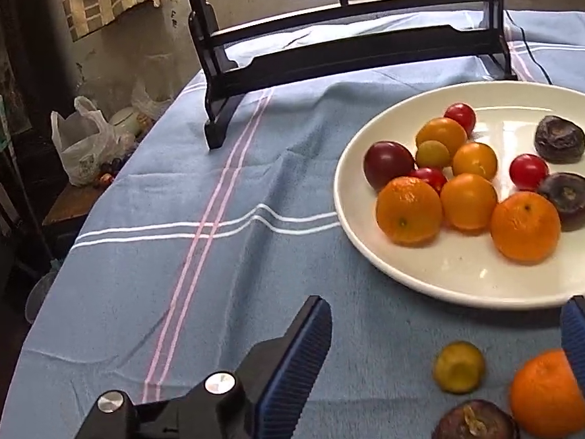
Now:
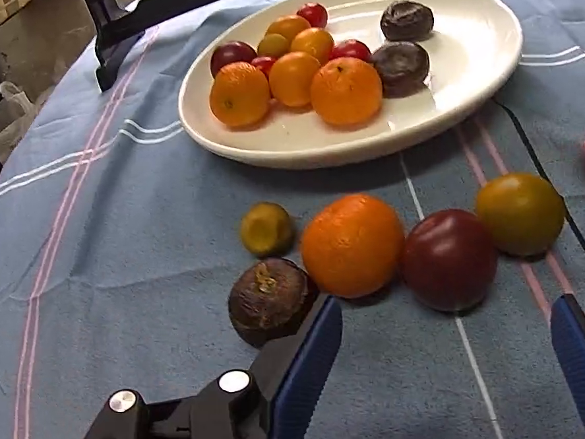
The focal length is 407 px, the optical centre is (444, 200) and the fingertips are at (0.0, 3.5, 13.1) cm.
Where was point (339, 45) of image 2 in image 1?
[503, 164]
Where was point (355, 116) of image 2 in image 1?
[536, 255]
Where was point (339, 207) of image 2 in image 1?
[553, 364]
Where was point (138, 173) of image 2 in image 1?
[281, 270]
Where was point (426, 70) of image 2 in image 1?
out of view
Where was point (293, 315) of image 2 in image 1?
out of view
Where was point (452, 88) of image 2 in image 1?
out of view
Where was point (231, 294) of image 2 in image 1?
[437, 434]
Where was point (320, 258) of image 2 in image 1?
[532, 409]
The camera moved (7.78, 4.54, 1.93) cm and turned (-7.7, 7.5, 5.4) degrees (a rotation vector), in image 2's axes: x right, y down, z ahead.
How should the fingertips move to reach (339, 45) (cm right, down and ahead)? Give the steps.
In image 1: (503, 164)
Lens distortion: too large to triangulate
Estimated depth ≈ 26.9 cm
Right of the camera ≈ -7.5 cm
Down from the camera ≈ -11.1 cm
Offset = (right, down, depth) − fingertips = (-7.5, -11.1, 26.9) − (0.0, 3.5, 13.1) = (-7.5, -14.6, 13.8) cm
Is that point where the fingertips would close? no
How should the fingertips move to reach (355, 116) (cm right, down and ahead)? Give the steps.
In image 1: (536, 255)
Lens distortion: small
Corrected for the turn = (536, 255) rotated by (7.7, -7.5, -5.4) degrees = (483, 193)
Parallax in x = 483 − 355 = 128 px
Pixels from centre = 483 − 444 = 39 px
Depth = (focal length × move right − pixels from centre × move ahead) ÷ parallax = (407 × 7.78 − 39 × 1.93) ÷ 128 = (3166.46 − 75.27) ÷ 128 = 3091.19 ÷ 128 = 24.1 cm
Right of the camera ≈ -5.4 cm
Down from the camera ≈ -5.2 cm
Offset = (right, down, depth) − fingertips = (-5.4, -5.2, 24.1) − (0.0, 3.5, 13.1) = (-5.4, -8.7, 11.0) cm
Is that point where the fingertips would close? no
